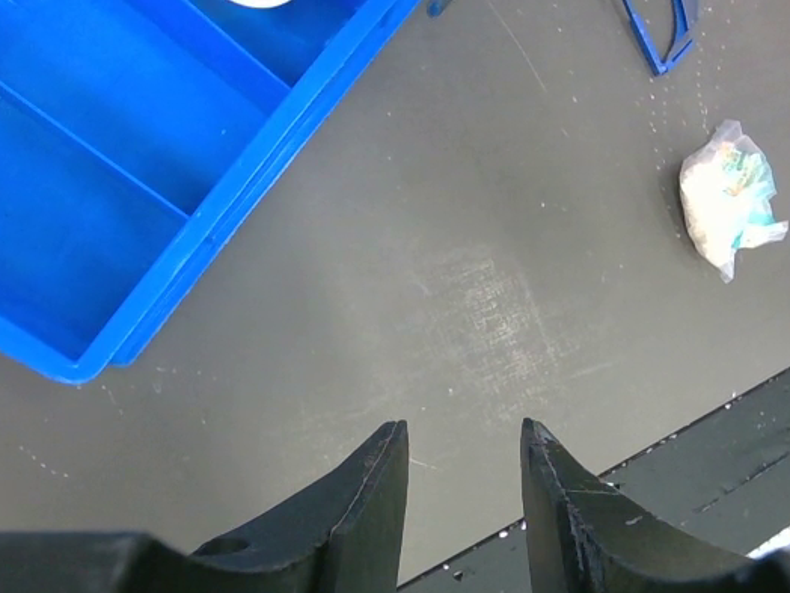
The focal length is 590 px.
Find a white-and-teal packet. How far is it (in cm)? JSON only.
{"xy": [730, 201], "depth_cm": 40.5}
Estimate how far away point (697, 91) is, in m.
0.44
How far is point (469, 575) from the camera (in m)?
0.39
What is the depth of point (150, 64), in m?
0.33
